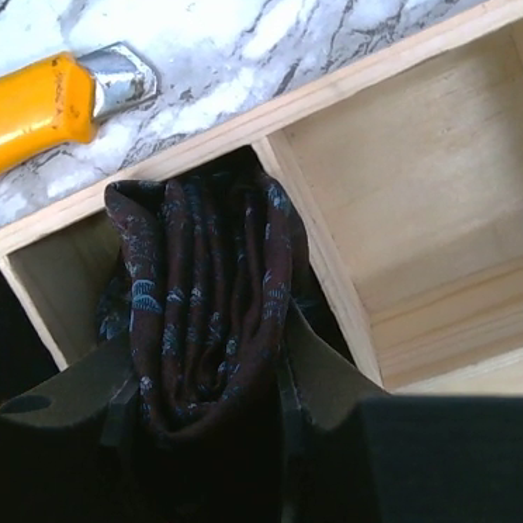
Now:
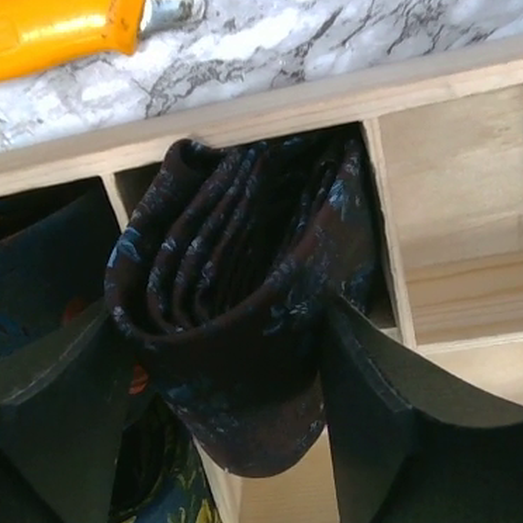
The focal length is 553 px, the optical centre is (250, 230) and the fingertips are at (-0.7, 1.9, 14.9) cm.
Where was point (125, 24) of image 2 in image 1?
[75, 112]
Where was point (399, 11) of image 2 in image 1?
[362, 52]
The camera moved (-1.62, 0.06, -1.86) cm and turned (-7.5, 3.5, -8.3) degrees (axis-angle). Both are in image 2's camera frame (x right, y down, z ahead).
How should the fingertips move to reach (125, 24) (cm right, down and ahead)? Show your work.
In image 1: (75, 112)
Lens distortion: small
Without the rotation = (75, 112) rotated by (7.5, -3.5, 8.3) degrees = (55, 2)
Disparity in x = 55 - 125 = -70 px
Pixels from centre = 55 - 250 = -195 px
Depth = (focal length * move right - pixels from centre * move ahead) / disparity = (553 * (-1.62) - (-195) * (-1.86)) / (-70) = (-895.86 - 362.7) / (-70) = -1258.56 / (-70) = 18.0 cm
Right of the camera = (x - centre x) * depth / focal length = (125 - 250) * 18.0 / 553 = -4.1 cm
Down from the camera = (y - centre y) * depth / focal length = (24 - 230) * 18.0 / 553 = -6.7 cm
Offset = (right, down, depth) - fingertips = (-4.1, -6.7, 18.0) - (-0.7, 1.9, 14.9) = (-3.4, -8.6, 3.1) cm
Would closing now pinch that exact spot? no
